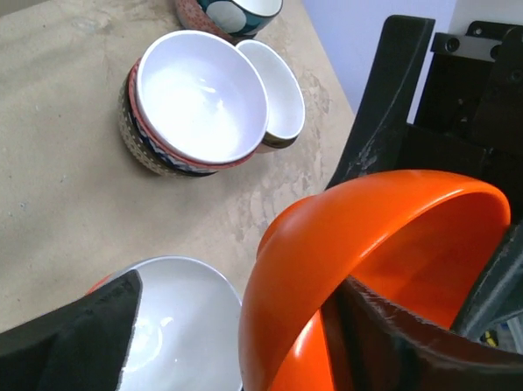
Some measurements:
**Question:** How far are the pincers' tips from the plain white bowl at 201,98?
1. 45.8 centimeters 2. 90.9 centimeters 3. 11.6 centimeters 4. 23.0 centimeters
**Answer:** 4

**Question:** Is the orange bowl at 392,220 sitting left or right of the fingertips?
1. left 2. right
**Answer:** 2

